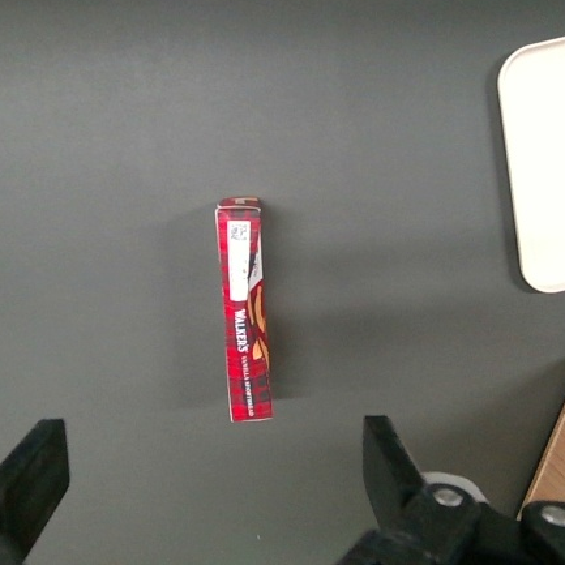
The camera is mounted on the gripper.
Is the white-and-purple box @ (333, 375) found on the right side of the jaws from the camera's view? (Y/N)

There isn't a white-and-purple box in this view.

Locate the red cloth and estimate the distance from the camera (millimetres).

The camera can't see the red cloth from here.

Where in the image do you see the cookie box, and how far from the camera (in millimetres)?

(245, 317), 468 mm

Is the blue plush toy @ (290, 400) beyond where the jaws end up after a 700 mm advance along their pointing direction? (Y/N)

No blue plush toy in view, so I can't say.

